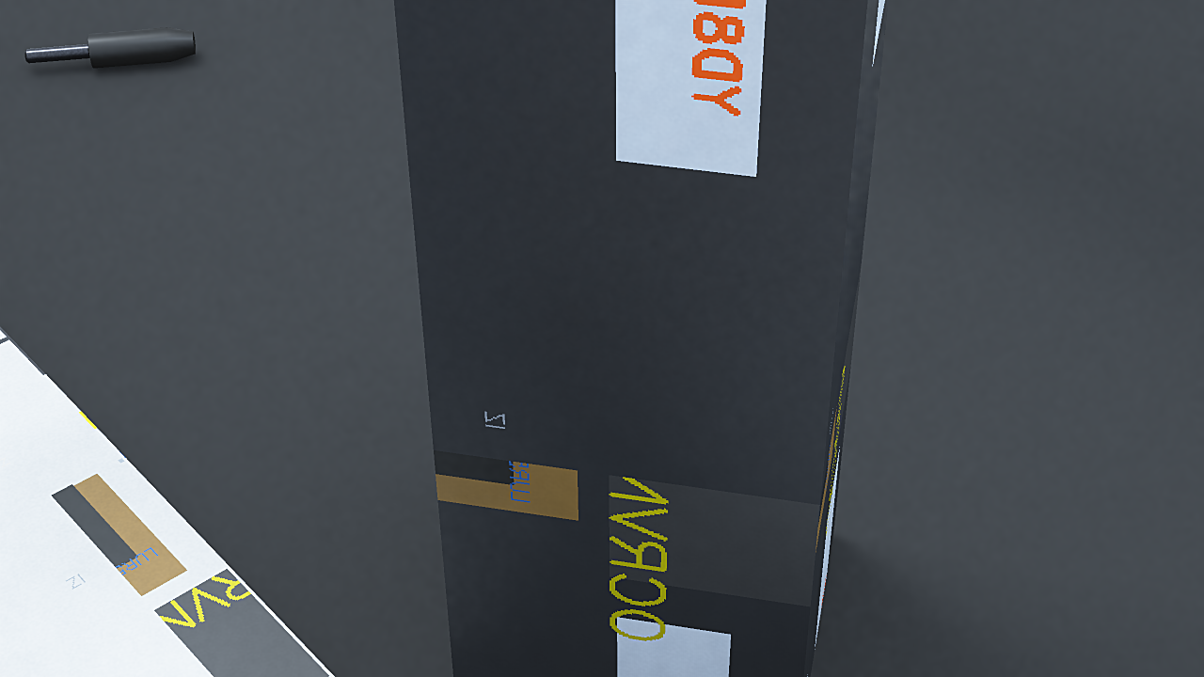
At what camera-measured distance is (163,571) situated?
0.40m

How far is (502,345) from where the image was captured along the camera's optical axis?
1.036 ft

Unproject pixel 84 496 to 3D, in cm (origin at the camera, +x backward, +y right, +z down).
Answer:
(-41.4, -10.8, 3.3)

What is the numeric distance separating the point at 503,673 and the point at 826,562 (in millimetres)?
71

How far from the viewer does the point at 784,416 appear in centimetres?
31.3

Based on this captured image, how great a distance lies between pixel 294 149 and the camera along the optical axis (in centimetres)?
52.6

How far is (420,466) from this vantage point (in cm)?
43.6

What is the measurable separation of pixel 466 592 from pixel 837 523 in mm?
100

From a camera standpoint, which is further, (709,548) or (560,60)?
(709,548)

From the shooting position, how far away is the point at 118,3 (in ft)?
1.91

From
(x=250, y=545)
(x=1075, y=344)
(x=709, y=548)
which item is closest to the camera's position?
(x=709, y=548)

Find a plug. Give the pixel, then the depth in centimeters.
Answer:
(122,48), 55.0 centimeters

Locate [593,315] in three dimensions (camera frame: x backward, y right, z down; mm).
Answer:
(-308, -1, -4)

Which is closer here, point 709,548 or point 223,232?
point 709,548

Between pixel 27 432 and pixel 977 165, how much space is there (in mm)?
249

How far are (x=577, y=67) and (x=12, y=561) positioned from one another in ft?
0.62

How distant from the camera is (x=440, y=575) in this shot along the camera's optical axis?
412mm

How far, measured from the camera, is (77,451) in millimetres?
424
